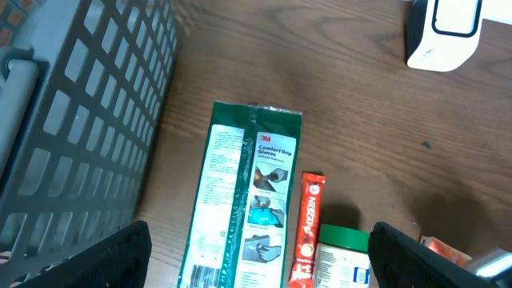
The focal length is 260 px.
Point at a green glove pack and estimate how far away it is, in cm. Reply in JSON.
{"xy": [234, 257], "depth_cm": 34.0}
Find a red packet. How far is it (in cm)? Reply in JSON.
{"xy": [314, 181], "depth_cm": 37.9}
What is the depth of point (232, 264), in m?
0.338
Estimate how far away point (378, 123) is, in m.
0.418
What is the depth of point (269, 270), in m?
0.340
